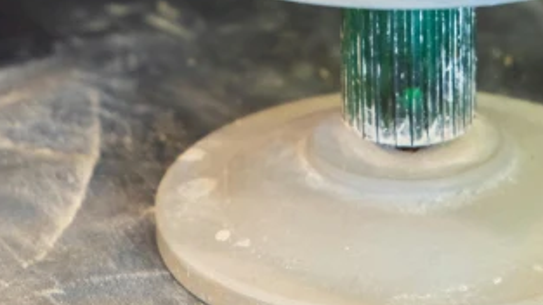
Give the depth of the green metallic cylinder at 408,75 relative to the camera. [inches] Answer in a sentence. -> It's roughly 34.1 in from the lens.
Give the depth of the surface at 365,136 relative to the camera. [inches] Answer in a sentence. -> It's roughly 34.8 in from the lens.
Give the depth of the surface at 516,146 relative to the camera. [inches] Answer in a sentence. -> It's roughly 35.5 in from the lens.
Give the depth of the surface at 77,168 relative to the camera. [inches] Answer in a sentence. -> It's roughly 36.1 in from the lens.
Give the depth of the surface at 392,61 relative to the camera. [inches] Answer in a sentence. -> It's roughly 34.0 in from the lens.
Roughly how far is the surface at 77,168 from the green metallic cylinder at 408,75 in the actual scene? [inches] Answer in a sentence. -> I get 5.4 in.
